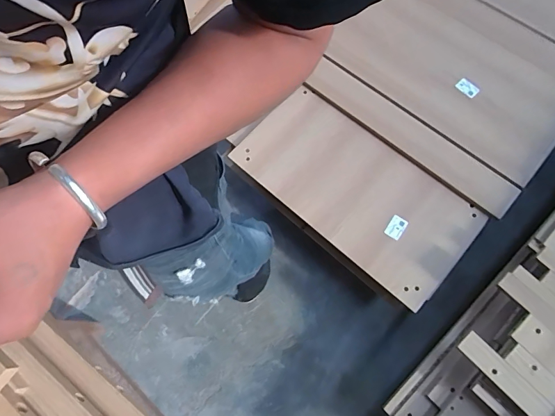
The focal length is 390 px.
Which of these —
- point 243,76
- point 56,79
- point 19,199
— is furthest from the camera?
point 243,76

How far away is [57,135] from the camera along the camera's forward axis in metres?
0.294

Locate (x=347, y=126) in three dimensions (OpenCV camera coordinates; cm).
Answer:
(19.5, -22.9, 110.4)

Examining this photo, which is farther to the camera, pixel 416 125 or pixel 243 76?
pixel 416 125

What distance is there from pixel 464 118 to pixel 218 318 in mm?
908

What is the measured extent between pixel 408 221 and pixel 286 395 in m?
0.586

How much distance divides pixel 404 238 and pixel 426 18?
0.721 meters

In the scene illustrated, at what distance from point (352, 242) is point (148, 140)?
0.814 metres

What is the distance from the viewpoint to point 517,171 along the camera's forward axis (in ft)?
3.409

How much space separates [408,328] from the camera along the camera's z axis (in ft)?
3.629

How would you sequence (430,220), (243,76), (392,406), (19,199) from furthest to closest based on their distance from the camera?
1. (430,220)
2. (392,406)
3. (243,76)
4. (19,199)

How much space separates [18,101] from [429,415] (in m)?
1.003

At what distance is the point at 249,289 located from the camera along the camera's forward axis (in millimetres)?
1151

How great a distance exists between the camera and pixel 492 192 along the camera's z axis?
1.060 m

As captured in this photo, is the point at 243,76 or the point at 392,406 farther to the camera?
the point at 392,406

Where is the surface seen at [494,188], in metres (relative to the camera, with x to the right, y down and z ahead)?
(0.575, -0.052, 1.060)

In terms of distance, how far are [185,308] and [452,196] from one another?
82.0 cm

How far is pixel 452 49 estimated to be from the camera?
1222 millimetres

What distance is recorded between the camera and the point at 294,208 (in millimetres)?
1042

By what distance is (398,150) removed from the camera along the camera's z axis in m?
1.077

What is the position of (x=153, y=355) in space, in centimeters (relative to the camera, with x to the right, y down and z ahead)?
(-35.8, 42.6, 111.6)

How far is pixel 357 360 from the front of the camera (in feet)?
3.693

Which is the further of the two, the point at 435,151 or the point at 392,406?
the point at 435,151
